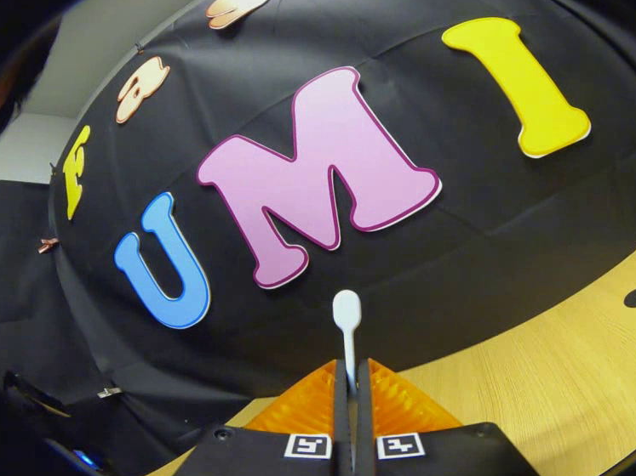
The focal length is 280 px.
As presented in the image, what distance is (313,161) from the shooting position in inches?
16.21

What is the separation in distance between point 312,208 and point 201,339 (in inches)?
19.16

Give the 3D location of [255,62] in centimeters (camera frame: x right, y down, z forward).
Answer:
(-13.6, -39.3, 42.6)

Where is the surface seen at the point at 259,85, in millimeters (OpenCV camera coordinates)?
(-119, -322, 429)

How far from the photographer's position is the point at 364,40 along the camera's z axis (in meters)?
0.35

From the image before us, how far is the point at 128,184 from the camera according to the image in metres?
0.57

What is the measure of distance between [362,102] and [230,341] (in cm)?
62.0

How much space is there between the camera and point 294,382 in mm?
599

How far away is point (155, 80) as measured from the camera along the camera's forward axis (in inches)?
20.84

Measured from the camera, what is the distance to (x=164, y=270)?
56.7 cm

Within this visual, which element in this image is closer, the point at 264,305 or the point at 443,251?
the point at 443,251

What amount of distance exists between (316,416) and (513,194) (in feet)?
1.34

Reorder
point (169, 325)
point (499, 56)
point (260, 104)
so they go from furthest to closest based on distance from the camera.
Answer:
point (169, 325)
point (260, 104)
point (499, 56)

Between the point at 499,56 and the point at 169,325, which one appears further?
the point at 169,325

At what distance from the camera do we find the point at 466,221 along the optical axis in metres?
0.36

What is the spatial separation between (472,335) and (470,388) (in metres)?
0.13

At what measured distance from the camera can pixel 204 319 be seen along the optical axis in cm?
57.2

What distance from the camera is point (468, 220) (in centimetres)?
35.8

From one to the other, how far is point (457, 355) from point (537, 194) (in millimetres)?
363

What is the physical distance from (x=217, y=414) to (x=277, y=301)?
61.5 cm

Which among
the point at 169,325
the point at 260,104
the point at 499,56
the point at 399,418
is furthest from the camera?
the point at 169,325

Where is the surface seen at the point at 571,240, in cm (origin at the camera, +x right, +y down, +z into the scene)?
(41.6, 0.2, 30.5)

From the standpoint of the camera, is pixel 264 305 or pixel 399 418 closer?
pixel 399 418
